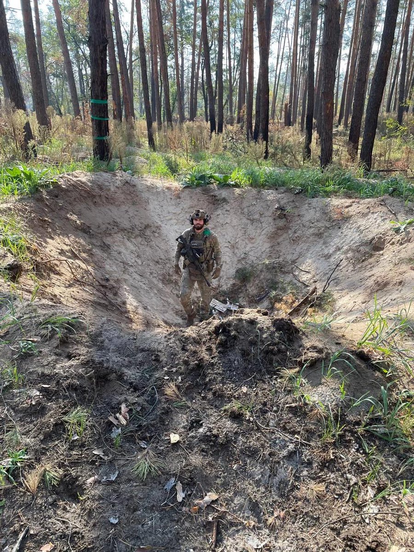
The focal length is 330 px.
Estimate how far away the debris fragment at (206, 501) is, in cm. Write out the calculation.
Endpoints: (197, 506), (216, 494)
Physical size ≈ 14.6 cm
Size in the image = sqrt((216 - 197)^2 + (506 - 494)^2) = 22 px
Distance = focal length * physical size / size in the image = 330 * 14.6 / 22 = 219.0 cm
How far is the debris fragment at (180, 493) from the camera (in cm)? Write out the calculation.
Endpoints: (178, 481), (180, 502)
Physical size ≈ 13.9 cm
Size in the image = sqrt((180 - 178)^2 + (502 - 481)^2) = 21 px
Distance = focal length * physical size / size in the image = 330 * 13.9 / 21 = 218.4 cm
